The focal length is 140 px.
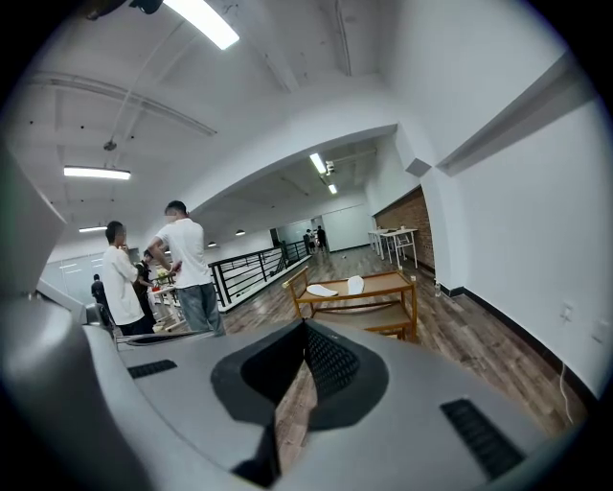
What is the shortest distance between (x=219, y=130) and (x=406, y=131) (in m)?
2.920

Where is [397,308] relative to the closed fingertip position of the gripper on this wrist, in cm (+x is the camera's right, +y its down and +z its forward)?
(60.3, 32.9, 70.9)

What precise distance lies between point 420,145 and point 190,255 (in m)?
2.552

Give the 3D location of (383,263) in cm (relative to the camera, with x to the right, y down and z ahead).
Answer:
(195.2, 34.2, 335.3)

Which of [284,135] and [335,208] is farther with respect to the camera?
[335,208]

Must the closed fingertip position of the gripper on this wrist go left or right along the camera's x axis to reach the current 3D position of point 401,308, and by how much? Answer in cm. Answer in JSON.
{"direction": "right", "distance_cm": 62.6}

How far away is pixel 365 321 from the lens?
0.785m

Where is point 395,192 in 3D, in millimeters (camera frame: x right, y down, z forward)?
(1919, -1224, 2697)

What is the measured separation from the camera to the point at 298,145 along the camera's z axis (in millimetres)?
1644

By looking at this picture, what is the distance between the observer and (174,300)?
3418 mm

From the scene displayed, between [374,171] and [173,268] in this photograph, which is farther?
[374,171]

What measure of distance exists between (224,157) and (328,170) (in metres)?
2.655

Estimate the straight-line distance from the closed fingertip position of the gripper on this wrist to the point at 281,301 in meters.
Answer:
2.691

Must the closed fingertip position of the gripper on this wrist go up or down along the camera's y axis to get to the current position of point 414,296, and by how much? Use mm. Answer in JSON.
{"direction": "down", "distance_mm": 188}

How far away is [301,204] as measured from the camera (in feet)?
18.075

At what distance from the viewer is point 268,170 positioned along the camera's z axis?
194.4cm

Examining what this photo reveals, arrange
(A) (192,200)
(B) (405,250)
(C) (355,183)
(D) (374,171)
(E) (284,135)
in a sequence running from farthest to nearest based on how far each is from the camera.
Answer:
(C) (355,183) > (D) (374,171) > (B) (405,250) > (A) (192,200) > (E) (284,135)

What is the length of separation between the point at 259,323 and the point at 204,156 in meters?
3.134

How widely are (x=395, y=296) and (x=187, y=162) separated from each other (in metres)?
4.529

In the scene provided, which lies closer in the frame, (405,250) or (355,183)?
(405,250)

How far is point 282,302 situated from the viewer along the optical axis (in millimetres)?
2537

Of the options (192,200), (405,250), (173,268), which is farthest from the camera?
(405,250)

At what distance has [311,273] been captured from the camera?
13.726ft

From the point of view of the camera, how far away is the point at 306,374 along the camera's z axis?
3.073 ft

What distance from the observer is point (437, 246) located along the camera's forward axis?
144.9cm

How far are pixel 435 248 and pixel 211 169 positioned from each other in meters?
3.755

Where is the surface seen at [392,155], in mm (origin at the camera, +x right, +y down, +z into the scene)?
(1649, -1778, 2231)
